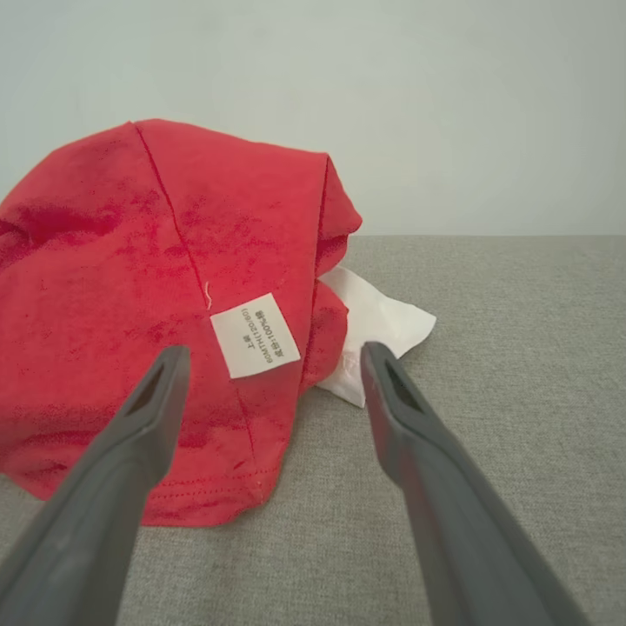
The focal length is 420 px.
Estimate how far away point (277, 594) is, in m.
0.152
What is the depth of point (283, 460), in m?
0.194
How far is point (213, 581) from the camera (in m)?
0.157
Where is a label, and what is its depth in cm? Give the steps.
Pixel: (256, 334)
Edges: (241, 304), (267, 370)
Apparent size = sqrt((267 - 241)**2 + (370 - 304)**2) = 71 px
Actual size ~ 2.6 cm
Distance from the camera = focal length * actual size / apparent size = 420 * 2.6 / 71 = 15.4 cm
